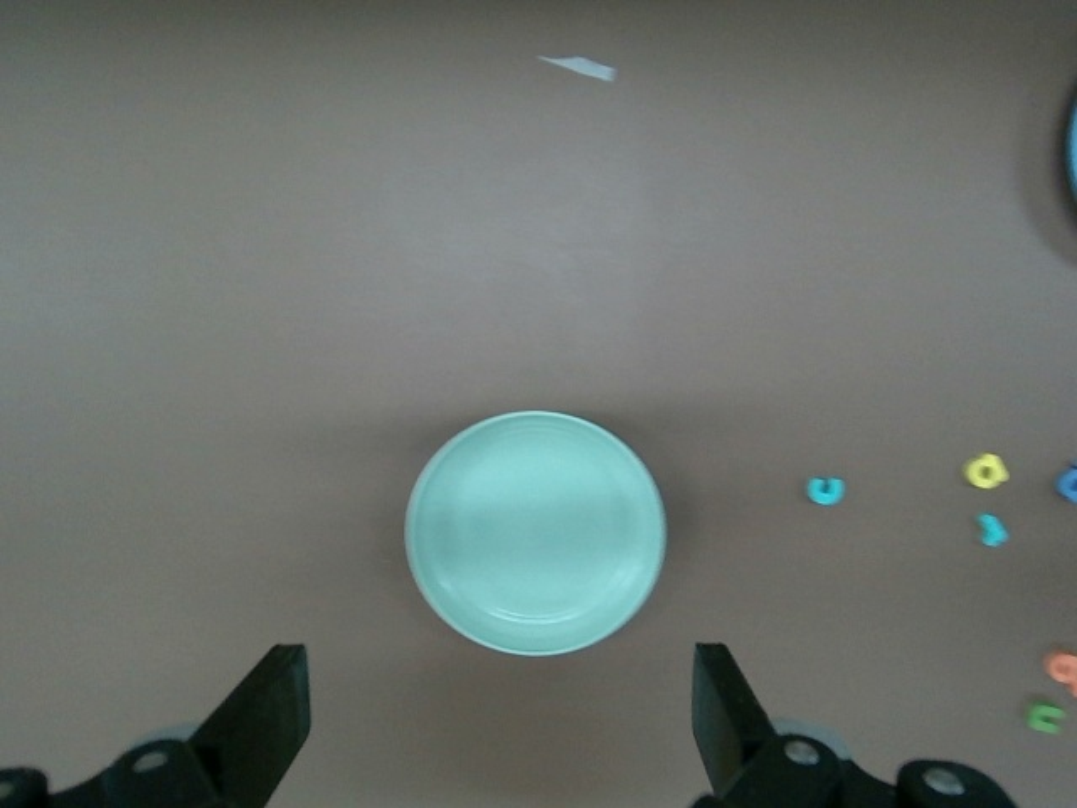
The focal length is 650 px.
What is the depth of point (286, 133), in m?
0.484
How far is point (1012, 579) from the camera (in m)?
0.537
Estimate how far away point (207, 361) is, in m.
0.508
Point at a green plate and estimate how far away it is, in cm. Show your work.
Location: (535, 520)
Edges: (406, 533), (663, 533)
Apparent size = 663 - 406 = 257 px
Physical size ~ 19.9 cm
Depth = focal length * physical size / apparent size = 650 * 19.9 / 257 = 50.3 cm
